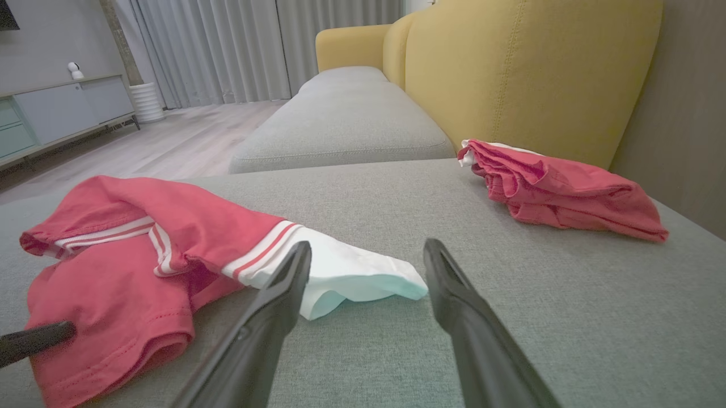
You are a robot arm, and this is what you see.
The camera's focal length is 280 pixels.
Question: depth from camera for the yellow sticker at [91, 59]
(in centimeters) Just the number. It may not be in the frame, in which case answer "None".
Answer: None

Question: Find any garment and give the pixel. It may not be in the frame, in which case answer "None".
Answer: [142, 226]

